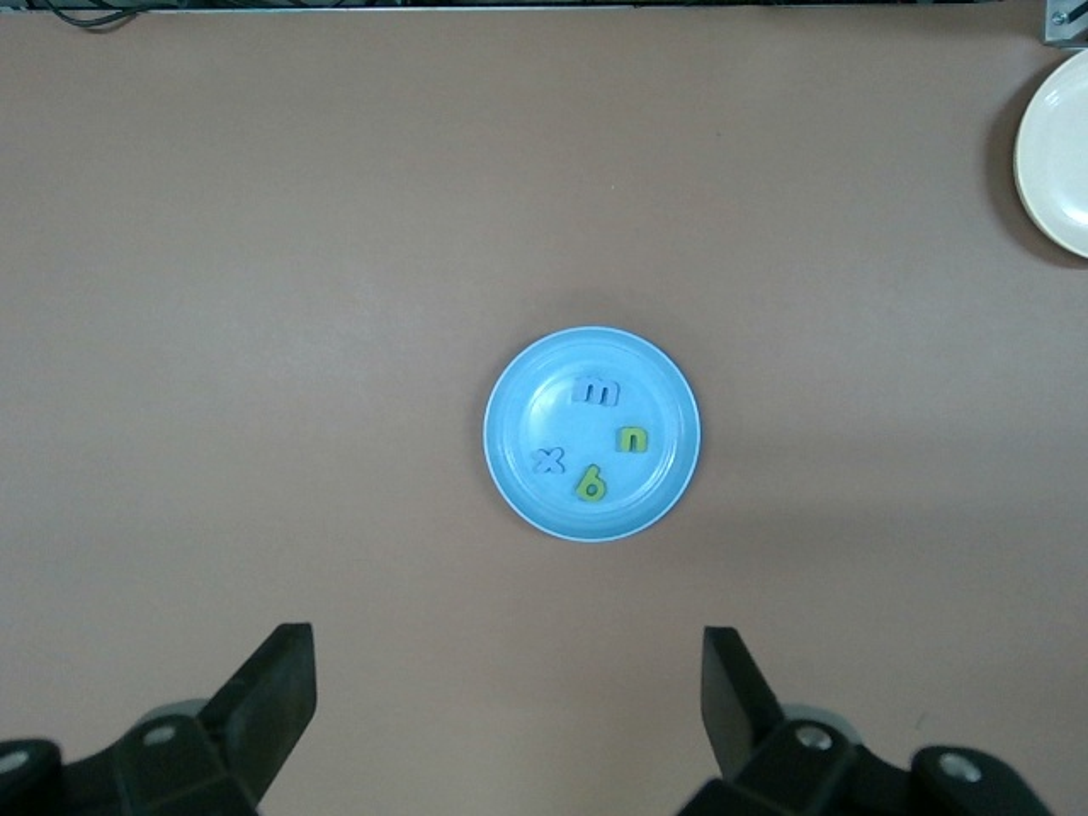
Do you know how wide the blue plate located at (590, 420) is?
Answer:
Side to side, the width of the blue plate located at (590, 420) is about 20.0 centimeters.
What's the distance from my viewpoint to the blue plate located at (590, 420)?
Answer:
Measured from the camera, the blue plate located at (590, 420) is 62.9 centimeters away.
